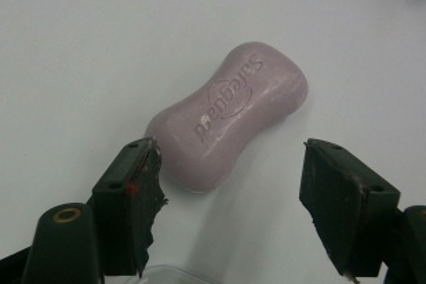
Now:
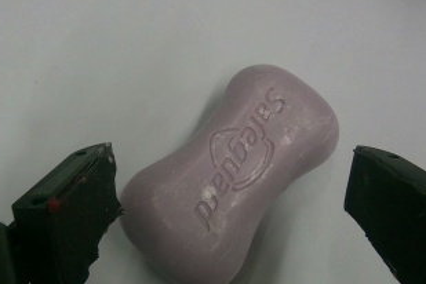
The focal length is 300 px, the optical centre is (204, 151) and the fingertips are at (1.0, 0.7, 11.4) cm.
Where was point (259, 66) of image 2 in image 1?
[250, 42]
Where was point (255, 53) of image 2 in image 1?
[253, 34]
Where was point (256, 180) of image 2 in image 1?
[238, 113]
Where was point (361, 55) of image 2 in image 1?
[338, 39]
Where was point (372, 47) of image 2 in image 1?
[349, 33]
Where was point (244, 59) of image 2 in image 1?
[242, 38]
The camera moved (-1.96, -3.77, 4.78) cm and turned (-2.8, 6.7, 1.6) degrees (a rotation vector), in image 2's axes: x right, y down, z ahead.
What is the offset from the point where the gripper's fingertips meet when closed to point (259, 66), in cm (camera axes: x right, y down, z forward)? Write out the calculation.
Match in image 1: (250, 42)
Lens distortion: small
Without the rotation = (250, 42) rotated by (2.8, -6.7, -1.6) degrees = (212, 26)
Shift in x = 212 − 259 = -47 px
Pixels from centre = 212 − 204 = 8 px
Depth = (focal length × move right − pixels from centre × move ahead) ÷ shift = (300 × (-1.96) − 8 × 4.78) ÷ (-47) = (-588 − 38.24) ÷ (-47) = -626.24 ÷ (-47) = 13.3 cm
Right of the camera = (x − centre x) × depth ÷ focal length = (259 − 204) × 13.3 ÷ 300 = 2.4 cm
Down from the camera = (y − centre y) × depth ÷ focal length = (66 − 151) × 13.3 ÷ 300 = -3.8 cm
Offset = (right, down, depth) − fingertips = (2.4, -3.8, 13.3) − (1.0, 0.7, 11.4) = (1.4, -4.5, 1.9) cm
Between the fingers? no
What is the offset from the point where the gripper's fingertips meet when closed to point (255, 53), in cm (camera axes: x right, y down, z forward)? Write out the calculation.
Match in image 1: (253, 34)
Lens distortion: small
Without the rotation = (253, 34) rotated by (2.8, -6.7, -1.6) degrees = (215, 17)
Shift in x = 215 − 255 = -40 px
Pixels from centre = 215 − 204 = 11 px
Depth = (focal length × move right − pixels from centre × move ahead) ÷ shift = (300 × (-1.96) − 11 × 4.78) ÷ (-40) = (-588 − 52.58) ÷ (-40) = -640.58 ÷ (-40) = 16.0 cm
Right of the camera = (x − centre x) × depth ÷ focal length = (255 − 204) × 16.0 ÷ 300 = 2.7 cm
Down from the camera = (y − centre y) × depth ÷ focal length = (53 − 151) × 16.0 ÷ 300 = -5.2 cm
Offset = (right, down, depth) − fingertips = (2.7, -5.2, 16.0) − (1.0, 0.7, 11.4) = (1.7, -5.9, 4.6) cm
Between the fingers? no
